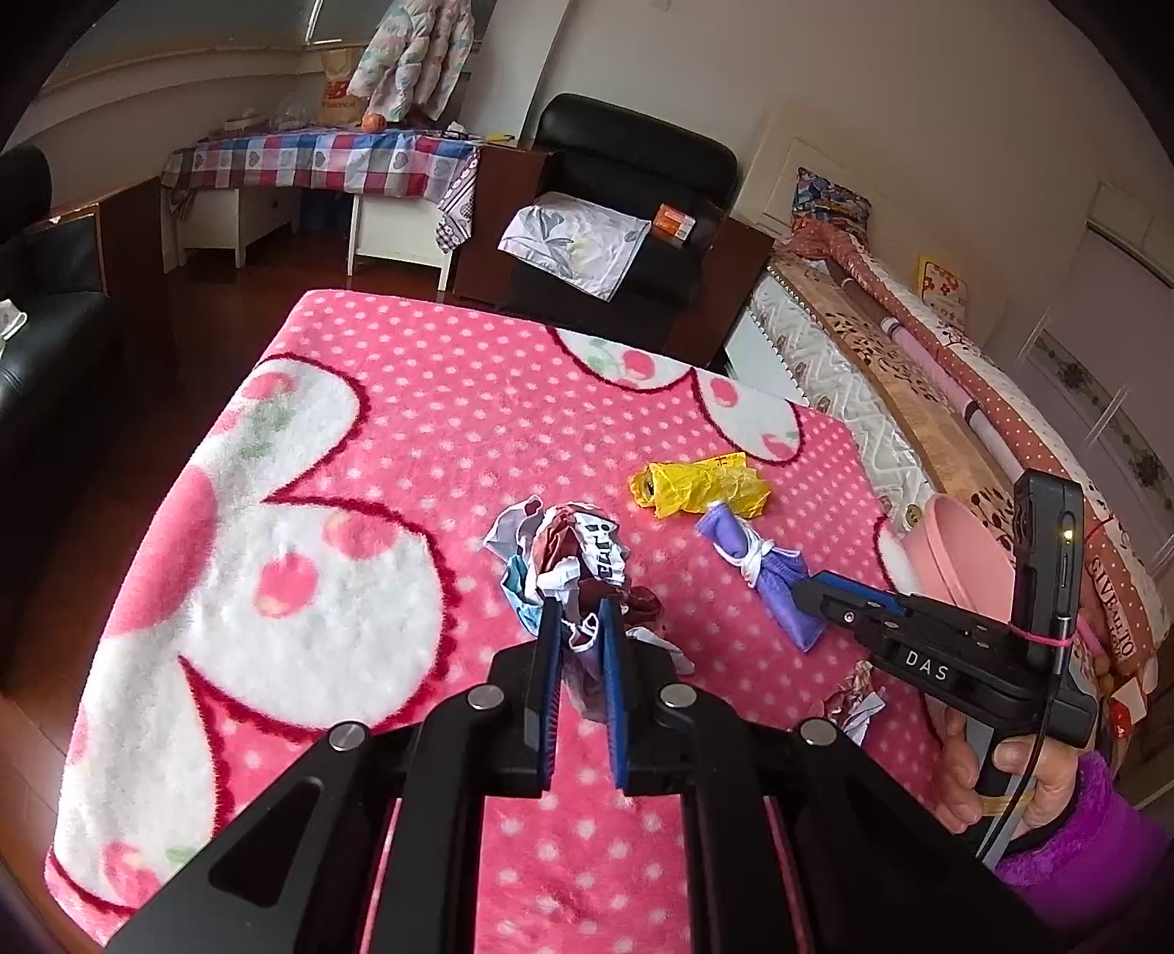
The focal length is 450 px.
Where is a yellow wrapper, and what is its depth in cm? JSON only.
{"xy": [670, 488], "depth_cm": 25.0}
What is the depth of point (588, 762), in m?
0.157
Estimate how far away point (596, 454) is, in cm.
27.9
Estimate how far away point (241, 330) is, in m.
0.991
